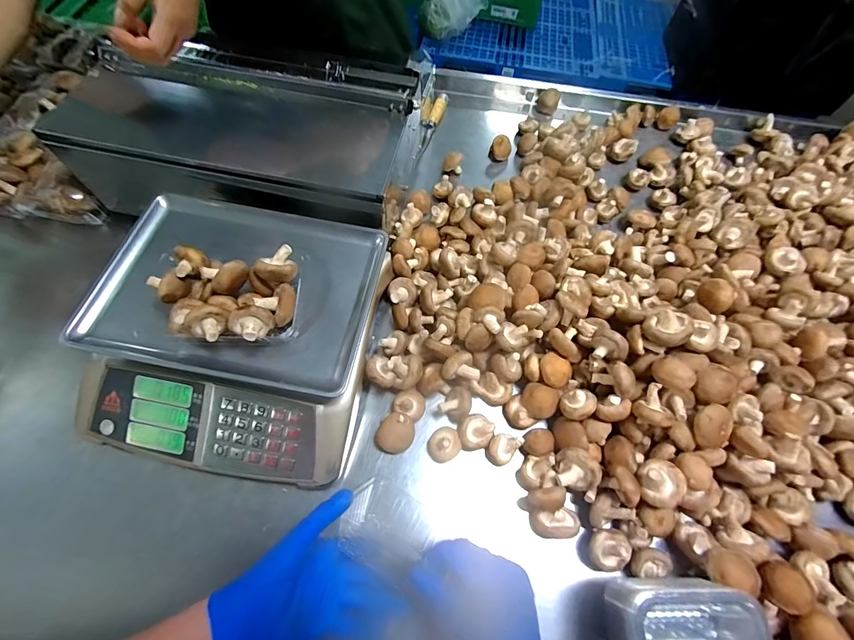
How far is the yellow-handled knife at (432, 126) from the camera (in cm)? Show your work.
Edges: (448, 99), (417, 156)
Actual size across the view ≈ 13.8 cm
Size in pixels = √((448 - 417)² + (156 - 99)²) = 65 px
Focal length ≈ 370 px
Distance = focal length × actual size / size in pixels = 370 × 13.8 / 65 = 78.6 cm
